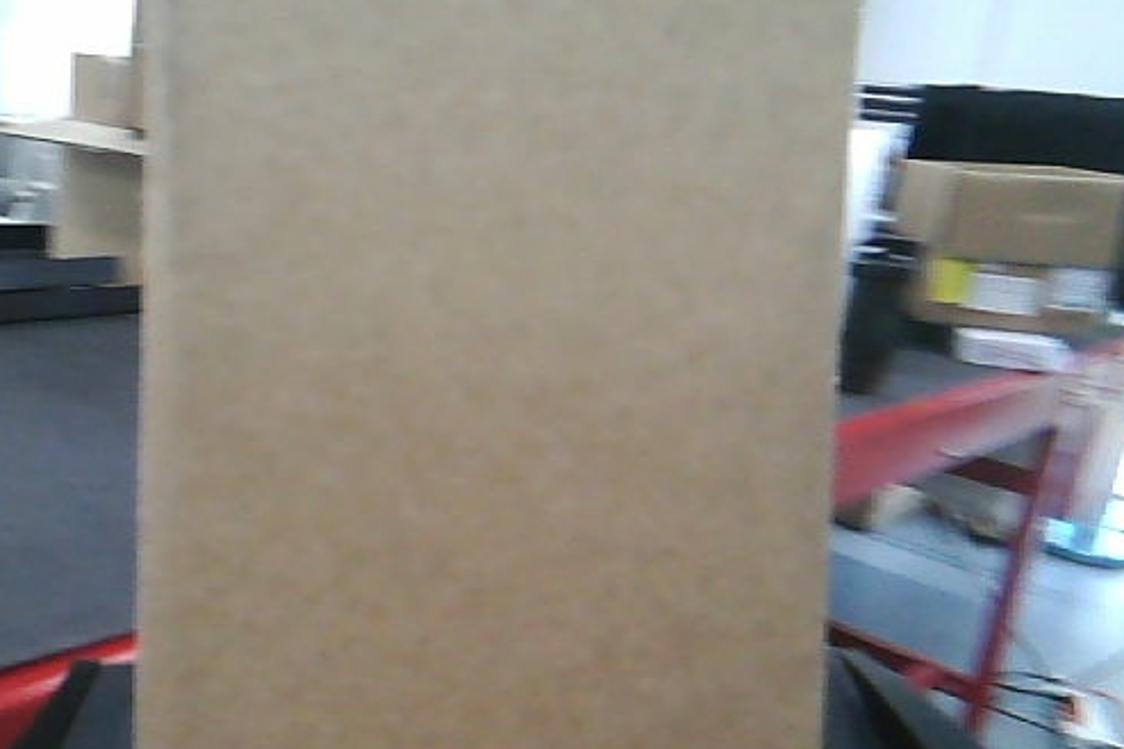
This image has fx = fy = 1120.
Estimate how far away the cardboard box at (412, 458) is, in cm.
9.8
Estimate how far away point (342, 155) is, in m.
0.104
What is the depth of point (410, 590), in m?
0.108
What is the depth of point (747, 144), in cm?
10.4
